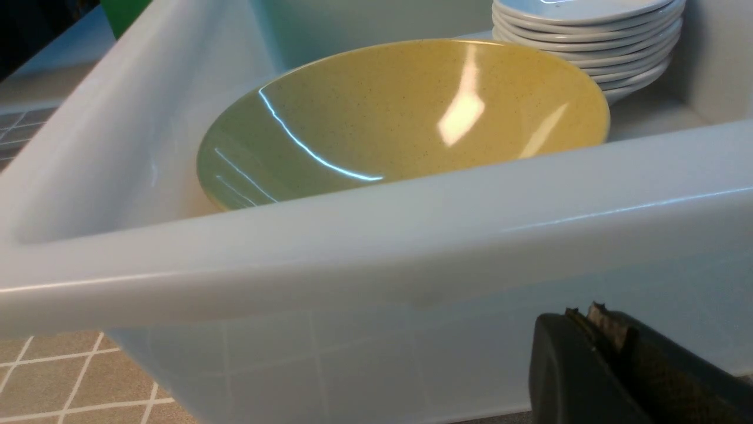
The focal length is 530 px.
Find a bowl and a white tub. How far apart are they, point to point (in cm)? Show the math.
Bowl: at (393, 112), depth: about 37.9 cm
White tub: at (336, 308), depth: about 13.4 cm
Gap in the image plane: about 10.0 cm
Depth gap = 37.9 - 13.4 = 24.5 cm
Distance = sqrt(gap in the image plane^2 + depth gap^2) = sqrt(10.0^2 + 24.5^2) = 26.5 cm
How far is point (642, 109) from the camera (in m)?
0.416
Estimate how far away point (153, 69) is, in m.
0.276
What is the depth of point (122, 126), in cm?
23.0
